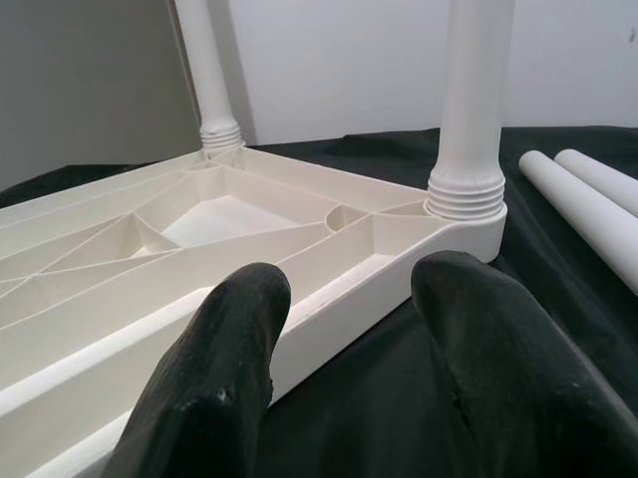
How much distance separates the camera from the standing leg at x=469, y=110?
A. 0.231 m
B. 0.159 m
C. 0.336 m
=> A
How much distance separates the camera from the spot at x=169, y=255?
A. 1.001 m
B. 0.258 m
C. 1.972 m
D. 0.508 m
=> B
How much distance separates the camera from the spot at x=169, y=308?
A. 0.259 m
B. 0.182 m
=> A
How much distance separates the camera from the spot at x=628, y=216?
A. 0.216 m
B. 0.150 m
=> A
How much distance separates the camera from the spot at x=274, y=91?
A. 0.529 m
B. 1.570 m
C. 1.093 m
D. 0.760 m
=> A
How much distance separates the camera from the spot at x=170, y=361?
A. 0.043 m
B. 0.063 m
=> B
